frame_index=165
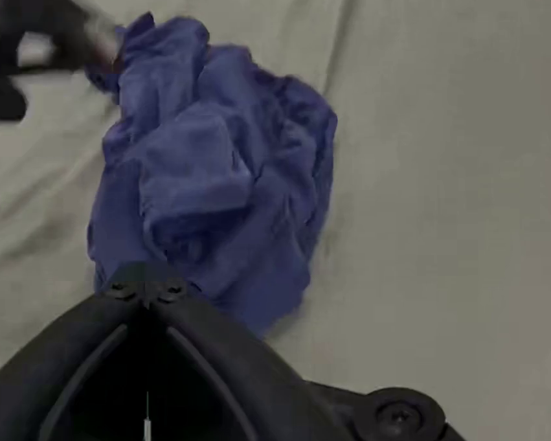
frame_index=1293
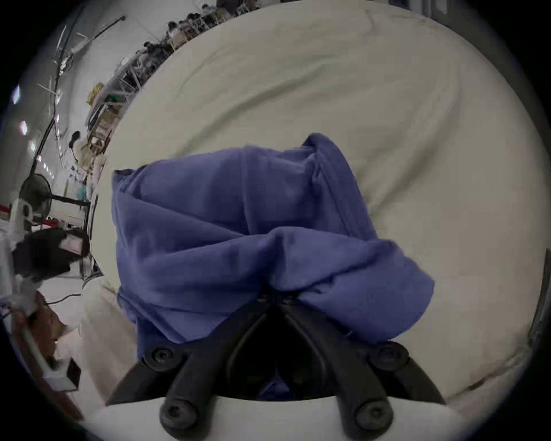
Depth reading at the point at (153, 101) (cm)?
Approx. 28.9 cm.
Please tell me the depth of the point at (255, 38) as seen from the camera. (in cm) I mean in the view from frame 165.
Approx. 37.8 cm.
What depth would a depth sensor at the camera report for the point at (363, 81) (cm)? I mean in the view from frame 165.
Approx. 35.2 cm.
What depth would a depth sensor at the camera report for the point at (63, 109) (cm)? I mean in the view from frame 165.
Approx. 33.7 cm.
